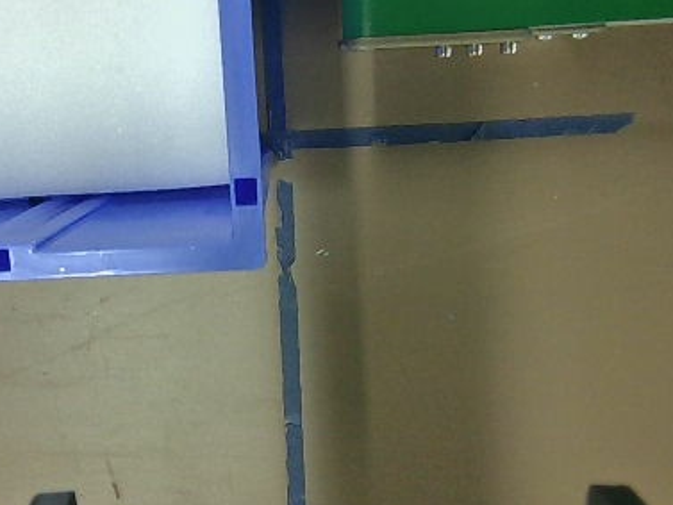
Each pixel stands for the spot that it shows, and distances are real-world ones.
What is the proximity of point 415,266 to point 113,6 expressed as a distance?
20.6cm

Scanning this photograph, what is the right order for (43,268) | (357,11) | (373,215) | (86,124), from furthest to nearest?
(373,215), (86,124), (357,11), (43,268)

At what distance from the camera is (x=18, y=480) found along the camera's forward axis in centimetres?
46.7

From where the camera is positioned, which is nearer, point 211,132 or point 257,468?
point 211,132

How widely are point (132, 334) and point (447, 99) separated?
212mm

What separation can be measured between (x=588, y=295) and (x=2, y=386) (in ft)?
1.071

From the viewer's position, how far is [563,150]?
1.452 feet

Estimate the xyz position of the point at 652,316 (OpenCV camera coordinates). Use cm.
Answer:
(16.9, 3.4, 46.2)

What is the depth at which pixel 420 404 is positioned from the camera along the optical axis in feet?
1.531

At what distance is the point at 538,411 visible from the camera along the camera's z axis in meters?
0.470

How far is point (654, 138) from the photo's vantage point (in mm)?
443

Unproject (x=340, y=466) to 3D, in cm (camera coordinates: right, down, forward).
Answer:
(0.1, 12.0, 47.2)

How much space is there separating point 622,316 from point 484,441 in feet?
0.331

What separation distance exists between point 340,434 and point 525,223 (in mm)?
154

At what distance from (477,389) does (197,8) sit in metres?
0.253

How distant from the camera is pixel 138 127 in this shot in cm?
39.6

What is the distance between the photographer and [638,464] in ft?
1.570

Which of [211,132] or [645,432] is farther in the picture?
[645,432]

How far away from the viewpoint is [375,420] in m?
0.468

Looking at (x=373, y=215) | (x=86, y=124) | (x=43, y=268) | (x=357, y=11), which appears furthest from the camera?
(x=373, y=215)

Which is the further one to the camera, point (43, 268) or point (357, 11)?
point (357, 11)

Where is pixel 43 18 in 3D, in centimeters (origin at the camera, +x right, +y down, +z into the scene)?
(-14.1, -11.3, 38.5)

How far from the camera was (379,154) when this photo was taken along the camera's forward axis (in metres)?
0.439
